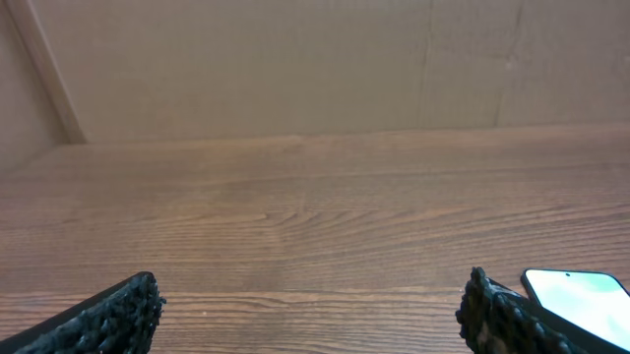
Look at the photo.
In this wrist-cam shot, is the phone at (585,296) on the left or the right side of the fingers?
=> right
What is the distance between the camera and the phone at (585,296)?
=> ~266 mm
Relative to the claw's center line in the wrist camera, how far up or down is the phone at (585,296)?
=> down by 134 mm
